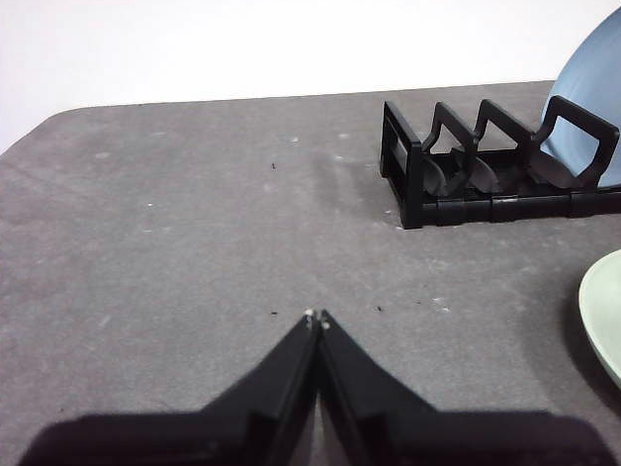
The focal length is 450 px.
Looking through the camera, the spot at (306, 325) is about 118 millimeters away.
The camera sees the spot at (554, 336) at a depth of 282 millimeters.
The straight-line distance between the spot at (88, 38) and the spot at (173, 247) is 481 millimeters.
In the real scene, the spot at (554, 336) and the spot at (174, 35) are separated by 657 millimeters, point to point.
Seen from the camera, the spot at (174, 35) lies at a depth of 691 millimeters.
